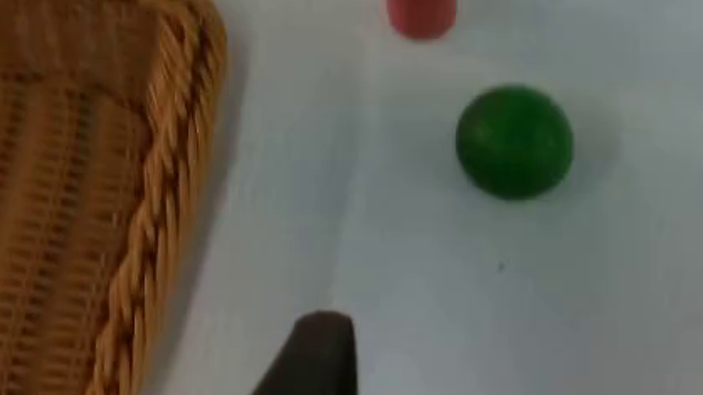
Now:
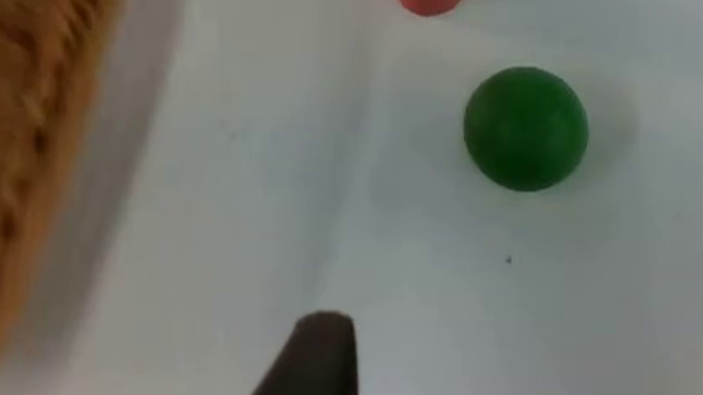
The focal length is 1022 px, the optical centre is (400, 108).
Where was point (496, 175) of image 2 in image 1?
[487, 186]
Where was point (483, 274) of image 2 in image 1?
[478, 280]
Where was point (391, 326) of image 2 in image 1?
[392, 331]
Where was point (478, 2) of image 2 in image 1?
[468, 27]
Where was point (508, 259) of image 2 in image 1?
[501, 265]
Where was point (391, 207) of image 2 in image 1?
[390, 219]
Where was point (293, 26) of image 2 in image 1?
[295, 53]
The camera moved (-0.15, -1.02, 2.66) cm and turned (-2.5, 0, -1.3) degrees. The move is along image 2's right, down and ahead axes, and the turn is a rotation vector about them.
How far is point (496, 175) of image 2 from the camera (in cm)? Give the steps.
Same point in image 1: (487, 186)
Lens distortion: small
Without the rotation = (487, 186) rotated by (2.5, 0, 1.3) degrees = (486, 143)
Disparity in y = 143 − 175 = -32 px
Pixels from centre = 143 − 108 = 35 px
Depth = (focal length × move down − pixels from centre × move ahead) ÷ disparity = (1022 × (-1.02) − 35 × 2.66) ÷ (-32) = (-1042.44 − 93.1) ÷ (-32) = -1135.54 ÷ (-32) = 35.5 cm
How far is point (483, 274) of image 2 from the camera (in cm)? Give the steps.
Same point in image 1: (478, 280)
Lens distortion: small
Without the rotation = (478, 280) rotated by (2.5, 0, 1.3) degrees = (474, 236)
Disparity in y = 236 − 274 = -38 px
Pixels from centre = 236 − 108 = 128 px
Depth = (focal length × move down − pixels from centre × move ahead) ÷ disparity = (1022 × (-1.02) − 128 × 2.66) ÷ (-38) = (-1042.44 − 340.48) ÷ (-38) = -1382.92 ÷ (-38) = 36.4 cm
